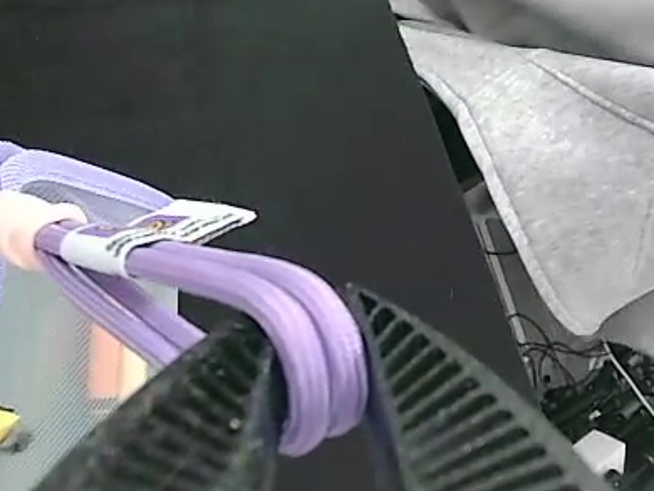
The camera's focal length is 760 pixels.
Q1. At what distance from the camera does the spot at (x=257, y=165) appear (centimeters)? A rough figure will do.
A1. Along the camera's viewing axis, the spot at (x=257, y=165) is 41 centimeters out.

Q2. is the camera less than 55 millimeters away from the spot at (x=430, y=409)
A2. nope

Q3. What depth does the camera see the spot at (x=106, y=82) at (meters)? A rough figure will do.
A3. Along the camera's viewing axis, the spot at (x=106, y=82) is 0.38 meters out.

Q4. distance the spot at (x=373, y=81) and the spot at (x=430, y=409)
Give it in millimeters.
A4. The vector from the spot at (x=373, y=81) to the spot at (x=430, y=409) has a length of 388 millimeters.

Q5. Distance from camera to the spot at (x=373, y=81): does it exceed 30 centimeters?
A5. yep

